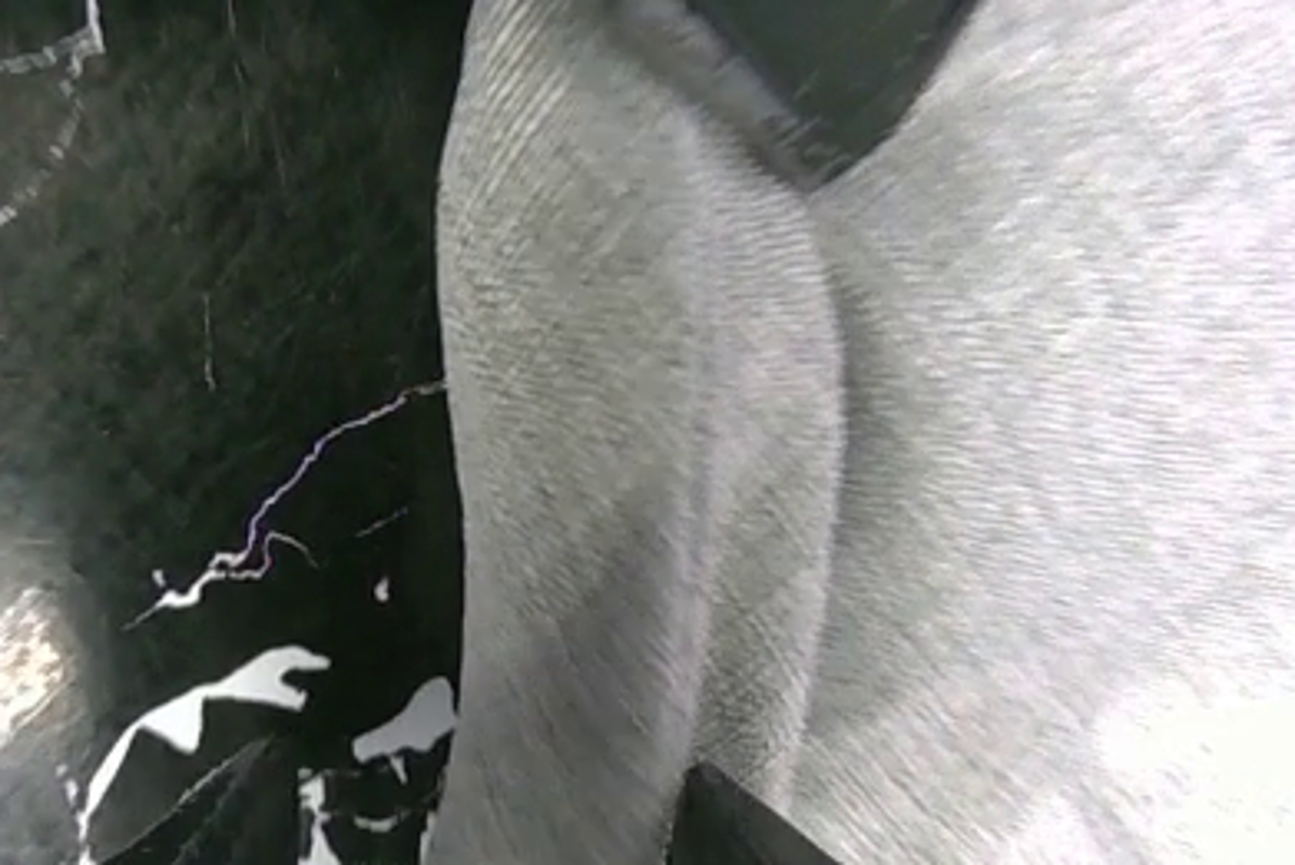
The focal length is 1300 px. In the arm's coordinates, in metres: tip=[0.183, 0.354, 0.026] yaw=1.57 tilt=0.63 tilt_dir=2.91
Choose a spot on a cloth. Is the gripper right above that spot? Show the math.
Cloth: at (1038, 495)
Spot straight below the gripper: (467, 782)
Error right in the image ≈ 0.071 m
Error up in the image ≈ 0.031 m
Image right, in the arm's axes = (cos(yaw), sin(yaw)) = (cos(1.57), sin(1.57)) = (0.001, 1.000)
Image up, in the arm's axes = (-sin(yaw), cos(yaw)) = (-1.000, 0.001)
Move = error right * image right + error up * image up = 0.071 * (0.001, 1.000) + 0.031 * (-1.000, 0.001) = (-0.031, 0.071) m
Target = tip + move = (0.183, 0.354) + (-0.031, 0.071) = (0.152, 0.425) m
Length of the move = sqrt((-0.031)^2 + 0.071^2) = 0.077 m
Lined up (within 0.02 m)? 0.077 >= 0.02, so no
